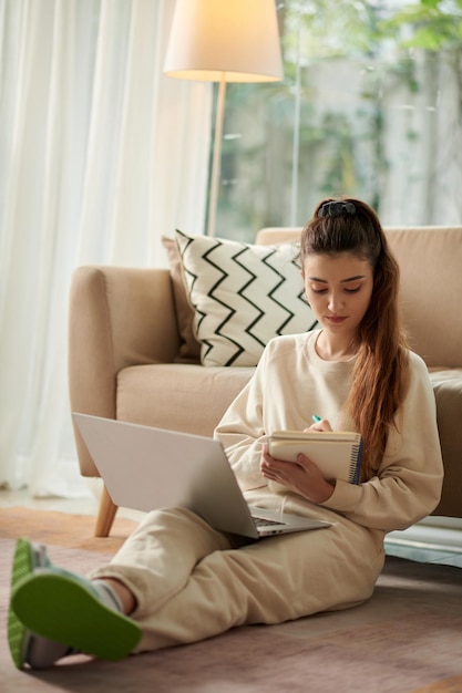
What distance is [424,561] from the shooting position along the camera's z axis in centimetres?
255

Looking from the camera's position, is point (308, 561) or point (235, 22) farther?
point (235, 22)

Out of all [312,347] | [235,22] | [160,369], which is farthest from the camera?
[235,22]

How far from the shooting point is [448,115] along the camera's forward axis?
3.61m

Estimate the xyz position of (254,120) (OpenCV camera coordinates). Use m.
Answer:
(0.08, -0.80, 3.98)

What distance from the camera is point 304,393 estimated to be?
208 centimetres

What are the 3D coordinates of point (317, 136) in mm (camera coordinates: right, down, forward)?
(297, -721, 3877)

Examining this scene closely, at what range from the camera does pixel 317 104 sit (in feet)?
12.7

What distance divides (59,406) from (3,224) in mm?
623

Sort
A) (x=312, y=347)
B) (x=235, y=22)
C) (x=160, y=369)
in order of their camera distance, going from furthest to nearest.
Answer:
1. (x=235, y=22)
2. (x=160, y=369)
3. (x=312, y=347)

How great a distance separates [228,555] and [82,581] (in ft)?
1.22

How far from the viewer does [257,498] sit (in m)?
2.00

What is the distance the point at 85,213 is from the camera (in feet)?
11.8

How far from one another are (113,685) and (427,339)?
1568 millimetres

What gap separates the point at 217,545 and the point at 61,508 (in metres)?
1.48

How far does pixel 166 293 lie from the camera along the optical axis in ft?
9.91

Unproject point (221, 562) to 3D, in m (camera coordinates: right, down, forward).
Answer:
(-0.02, 0.33, 1.72)

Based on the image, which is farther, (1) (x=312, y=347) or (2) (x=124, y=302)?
(2) (x=124, y=302)

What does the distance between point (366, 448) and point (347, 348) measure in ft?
0.70

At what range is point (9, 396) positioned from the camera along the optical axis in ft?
11.9

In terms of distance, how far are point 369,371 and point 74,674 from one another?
2.50 feet

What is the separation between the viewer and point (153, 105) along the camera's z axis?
3.70 m

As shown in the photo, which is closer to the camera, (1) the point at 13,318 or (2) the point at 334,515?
(2) the point at 334,515
